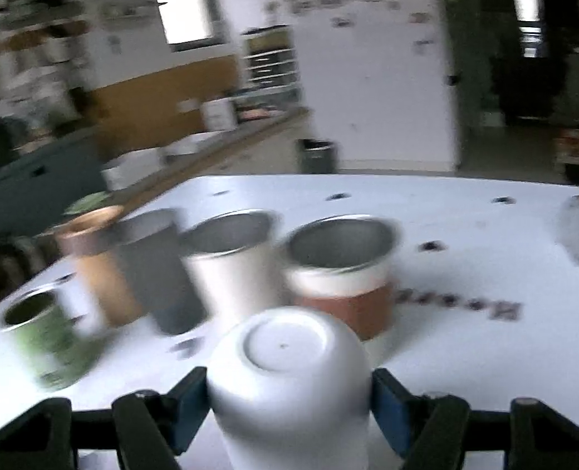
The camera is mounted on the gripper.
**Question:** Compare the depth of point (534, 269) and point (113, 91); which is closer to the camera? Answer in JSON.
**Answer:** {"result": "point (534, 269)"}

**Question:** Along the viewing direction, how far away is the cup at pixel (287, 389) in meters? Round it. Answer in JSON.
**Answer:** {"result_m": 0.1}

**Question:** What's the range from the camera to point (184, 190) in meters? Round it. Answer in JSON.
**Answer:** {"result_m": 0.8}

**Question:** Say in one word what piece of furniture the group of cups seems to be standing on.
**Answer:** Table

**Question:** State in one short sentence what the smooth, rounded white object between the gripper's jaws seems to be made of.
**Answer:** It seems to be made of smooth plastic or coated metal.

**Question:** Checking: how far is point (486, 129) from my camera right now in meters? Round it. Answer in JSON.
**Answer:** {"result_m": 3.6}

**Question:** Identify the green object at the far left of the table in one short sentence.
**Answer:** It looks like a green cup.

